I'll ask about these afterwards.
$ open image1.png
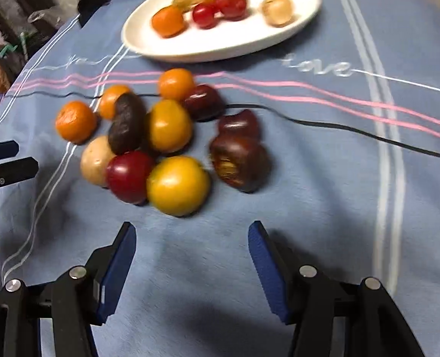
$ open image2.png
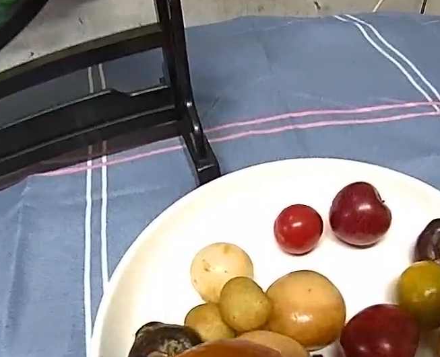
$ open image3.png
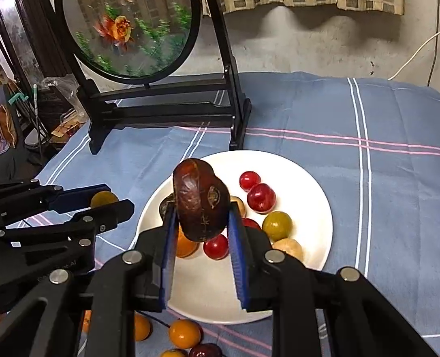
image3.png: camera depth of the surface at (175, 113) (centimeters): 48.5
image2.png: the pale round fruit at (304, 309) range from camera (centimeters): 20.0
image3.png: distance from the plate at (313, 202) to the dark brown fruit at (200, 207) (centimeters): 24.0
